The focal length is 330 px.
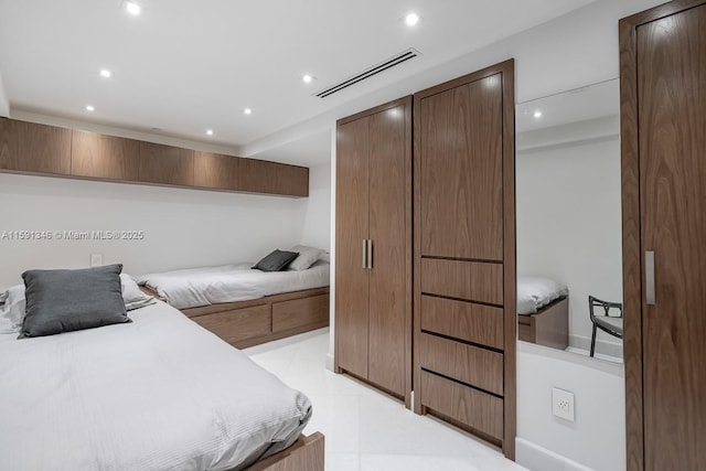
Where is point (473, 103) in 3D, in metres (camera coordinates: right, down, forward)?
(0.74, -0.81, 2.01)

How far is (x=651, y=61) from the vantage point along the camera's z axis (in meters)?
1.44

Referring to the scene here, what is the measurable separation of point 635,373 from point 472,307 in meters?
0.78

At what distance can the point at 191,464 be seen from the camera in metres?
0.89

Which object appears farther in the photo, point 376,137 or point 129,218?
point 129,218

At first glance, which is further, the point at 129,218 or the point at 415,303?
the point at 129,218

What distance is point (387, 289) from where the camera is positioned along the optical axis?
252 cm

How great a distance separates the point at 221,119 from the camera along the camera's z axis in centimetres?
339

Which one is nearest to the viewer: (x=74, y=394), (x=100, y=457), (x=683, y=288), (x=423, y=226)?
(x=100, y=457)

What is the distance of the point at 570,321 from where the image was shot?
5.70 ft

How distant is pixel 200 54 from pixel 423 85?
4.94 feet

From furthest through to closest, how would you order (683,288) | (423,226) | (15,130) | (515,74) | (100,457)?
(15,130), (423,226), (515,74), (683,288), (100,457)

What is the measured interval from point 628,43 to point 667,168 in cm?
60

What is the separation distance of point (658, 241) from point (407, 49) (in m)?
1.68

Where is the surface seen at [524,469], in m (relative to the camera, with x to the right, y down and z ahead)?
(0.92, 1.25, 1.76)

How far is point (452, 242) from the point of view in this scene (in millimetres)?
2109

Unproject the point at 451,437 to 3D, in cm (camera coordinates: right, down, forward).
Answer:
(61, 125, 204)

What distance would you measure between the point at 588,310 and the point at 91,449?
207 centimetres

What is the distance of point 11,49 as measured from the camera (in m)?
2.05

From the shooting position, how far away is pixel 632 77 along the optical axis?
1483mm

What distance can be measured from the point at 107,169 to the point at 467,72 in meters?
3.35

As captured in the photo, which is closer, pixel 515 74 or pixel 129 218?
pixel 515 74

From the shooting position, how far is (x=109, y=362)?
1420 mm
